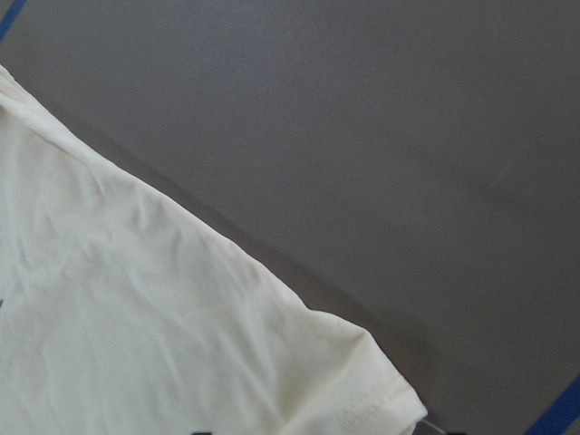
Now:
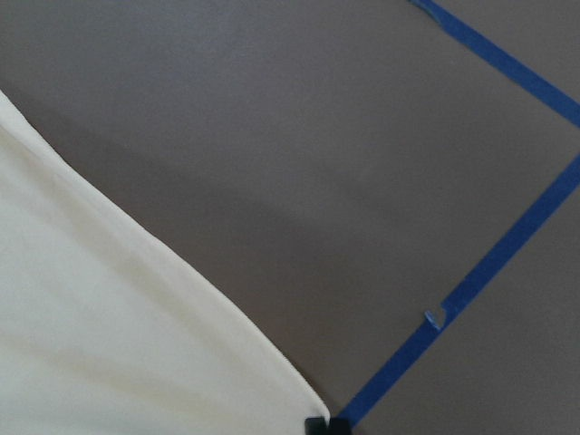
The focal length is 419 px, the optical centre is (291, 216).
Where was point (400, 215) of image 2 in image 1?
[556, 221]
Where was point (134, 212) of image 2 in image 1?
[225, 234]
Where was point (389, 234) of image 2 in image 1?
[543, 246]
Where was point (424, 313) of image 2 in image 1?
out of view
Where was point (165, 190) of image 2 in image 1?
[258, 207]
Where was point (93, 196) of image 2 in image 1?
[179, 218]
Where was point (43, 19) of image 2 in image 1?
[109, 28]
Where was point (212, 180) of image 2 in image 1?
[312, 192]
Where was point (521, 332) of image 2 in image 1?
out of view
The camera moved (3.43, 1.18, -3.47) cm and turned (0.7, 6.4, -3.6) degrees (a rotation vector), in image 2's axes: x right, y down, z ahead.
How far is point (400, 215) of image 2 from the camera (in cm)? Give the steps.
Match in image 1: (556, 221)
Lens distortion: small
Corrected for the turn = (556, 221) rotated by (-0.7, -6.4, 3.6) degrees = (494, 240)
Disparity in x = 494 − 400 = 94 px
Pixels from centre = 494 − 291 = 203 px
Depth = (focal length × move right − pixels from centre × move ahead) / disparity = (419 × 3.43 − 203 × (-3.47)) / 94 = (1437.17 − (-704.41)) / 94 = 2141.58 / 94 = 22.8 cm
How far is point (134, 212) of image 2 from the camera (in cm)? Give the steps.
Match in image 1: (225, 234)
Lens distortion: small
Corrected for the turn = (225, 234) rotated by (-0.7, -6.4, 3.6) degrees = (175, 234)
Disparity in x = 175 − 134 = 41 px
Pixels from centre = 175 − 291 = -116 px
Depth = (focal length × move right − pixels from centre × move ahead) / disparity = (419 × 3.43 − (-116) × (-3.47)) / 41 = (1437.17 − 402.52) / 41 = 1034.65 / 41 = 25.2 cm
